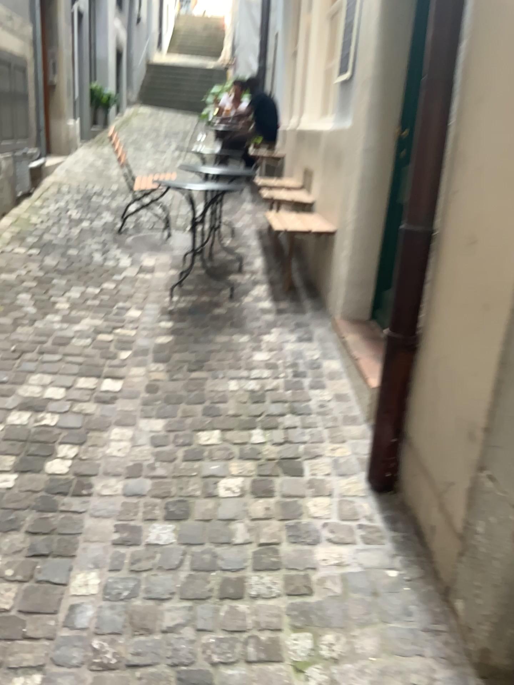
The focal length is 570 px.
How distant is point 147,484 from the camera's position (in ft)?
7.13

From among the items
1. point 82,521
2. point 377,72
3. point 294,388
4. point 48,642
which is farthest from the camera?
point 377,72

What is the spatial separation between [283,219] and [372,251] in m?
0.74

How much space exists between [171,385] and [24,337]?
932 mm

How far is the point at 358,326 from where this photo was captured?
3.28 meters

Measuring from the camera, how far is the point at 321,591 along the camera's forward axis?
5.81 ft

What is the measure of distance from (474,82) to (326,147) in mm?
2856

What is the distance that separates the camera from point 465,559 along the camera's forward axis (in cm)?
161

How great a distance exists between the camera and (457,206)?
1735 millimetres

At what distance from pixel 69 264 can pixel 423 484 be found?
126 inches

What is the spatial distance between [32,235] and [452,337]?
3.98m

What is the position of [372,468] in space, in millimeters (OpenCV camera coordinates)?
(443, 509, 2191)

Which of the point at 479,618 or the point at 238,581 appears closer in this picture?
the point at 479,618

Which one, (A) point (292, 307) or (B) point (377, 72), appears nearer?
(B) point (377, 72)

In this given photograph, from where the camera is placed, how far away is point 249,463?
90.9 inches

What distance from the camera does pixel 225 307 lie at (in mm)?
3742

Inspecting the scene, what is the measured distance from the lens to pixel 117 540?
6.28 feet

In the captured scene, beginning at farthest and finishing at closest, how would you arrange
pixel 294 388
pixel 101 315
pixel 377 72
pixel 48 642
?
pixel 101 315 → pixel 377 72 → pixel 294 388 → pixel 48 642

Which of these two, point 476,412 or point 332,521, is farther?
point 332,521

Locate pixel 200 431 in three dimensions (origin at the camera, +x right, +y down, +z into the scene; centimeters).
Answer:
(-24, 42, 250)

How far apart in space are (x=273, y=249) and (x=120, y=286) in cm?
138

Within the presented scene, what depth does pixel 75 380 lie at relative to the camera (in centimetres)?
280

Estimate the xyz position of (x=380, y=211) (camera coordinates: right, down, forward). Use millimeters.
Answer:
(710, -707, 3285)
